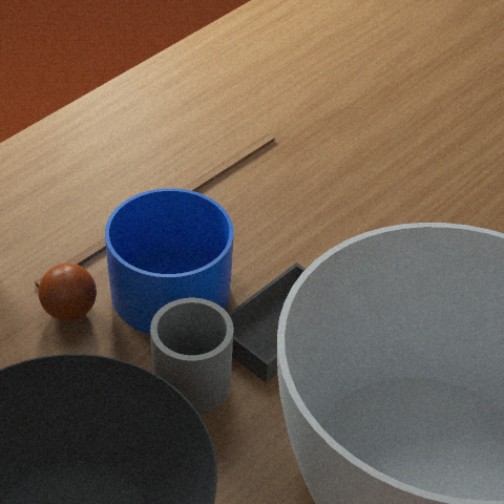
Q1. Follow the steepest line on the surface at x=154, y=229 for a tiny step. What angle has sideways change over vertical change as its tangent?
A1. 1°

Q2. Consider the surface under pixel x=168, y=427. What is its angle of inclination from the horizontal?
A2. 57°

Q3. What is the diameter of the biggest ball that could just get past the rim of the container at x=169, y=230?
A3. 8.8 centimetres

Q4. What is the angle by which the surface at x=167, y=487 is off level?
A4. 43°

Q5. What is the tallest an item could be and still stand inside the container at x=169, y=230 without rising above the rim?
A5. 6.1 centimetres

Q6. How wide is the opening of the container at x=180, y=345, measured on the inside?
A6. 4.7 centimetres

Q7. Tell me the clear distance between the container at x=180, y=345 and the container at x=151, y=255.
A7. 1.7 centimetres

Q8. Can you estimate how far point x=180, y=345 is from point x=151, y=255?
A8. 10.7 centimetres

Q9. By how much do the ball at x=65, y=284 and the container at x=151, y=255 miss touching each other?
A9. 1.1 centimetres

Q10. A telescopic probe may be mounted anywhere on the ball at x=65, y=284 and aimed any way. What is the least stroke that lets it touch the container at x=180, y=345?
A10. 6.7 centimetres

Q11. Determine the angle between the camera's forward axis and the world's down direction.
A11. 45°

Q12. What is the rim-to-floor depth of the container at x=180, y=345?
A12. 5.8 centimetres

